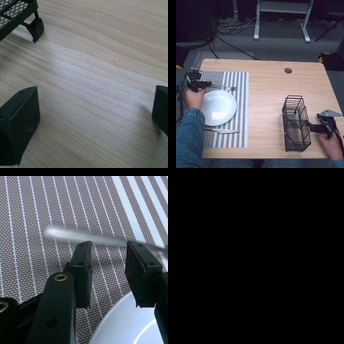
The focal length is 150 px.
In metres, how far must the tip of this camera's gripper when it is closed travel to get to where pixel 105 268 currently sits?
0.049

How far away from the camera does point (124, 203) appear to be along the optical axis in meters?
0.186

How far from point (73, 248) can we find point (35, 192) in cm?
7.9

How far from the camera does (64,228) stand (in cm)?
16.4

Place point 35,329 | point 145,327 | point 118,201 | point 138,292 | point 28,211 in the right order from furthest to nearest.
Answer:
1. point 118,201
2. point 28,211
3. point 145,327
4. point 138,292
5. point 35,329

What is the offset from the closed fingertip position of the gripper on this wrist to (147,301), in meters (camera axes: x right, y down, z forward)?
(0.019, 0.028, -0.025)

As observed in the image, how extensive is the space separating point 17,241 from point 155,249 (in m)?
0.147

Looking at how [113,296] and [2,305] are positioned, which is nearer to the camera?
[2,305]

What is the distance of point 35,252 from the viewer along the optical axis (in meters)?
0.151

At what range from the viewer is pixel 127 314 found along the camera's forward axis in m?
0.130

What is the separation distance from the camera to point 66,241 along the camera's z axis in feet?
0.523

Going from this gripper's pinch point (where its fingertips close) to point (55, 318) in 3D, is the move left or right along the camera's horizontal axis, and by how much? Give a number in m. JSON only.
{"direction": "left", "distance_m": 0.026}

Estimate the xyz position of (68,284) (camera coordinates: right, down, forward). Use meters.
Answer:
(-0.007, 0.012, 0.073)

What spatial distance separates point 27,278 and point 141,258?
10.3 cm

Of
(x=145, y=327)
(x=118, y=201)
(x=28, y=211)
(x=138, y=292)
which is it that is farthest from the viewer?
(x=118, y=201)

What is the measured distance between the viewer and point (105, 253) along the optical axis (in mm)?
159

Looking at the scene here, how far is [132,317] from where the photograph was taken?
132mm

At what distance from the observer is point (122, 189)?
0.637 feet

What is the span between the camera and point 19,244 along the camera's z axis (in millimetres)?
152

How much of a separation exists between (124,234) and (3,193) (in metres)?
0.137

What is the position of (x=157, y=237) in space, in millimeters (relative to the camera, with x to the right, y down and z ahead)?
(89, -27, 175)

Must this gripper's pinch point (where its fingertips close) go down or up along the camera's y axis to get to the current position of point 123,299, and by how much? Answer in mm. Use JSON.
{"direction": "down", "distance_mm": 38}

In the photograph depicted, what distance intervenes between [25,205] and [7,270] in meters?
0.073

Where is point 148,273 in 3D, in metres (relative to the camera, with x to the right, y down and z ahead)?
(0.034, 0.007, 0.077)

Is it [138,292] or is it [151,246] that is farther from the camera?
[151,246]

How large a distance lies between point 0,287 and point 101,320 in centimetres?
9.0

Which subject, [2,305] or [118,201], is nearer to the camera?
[2,305]
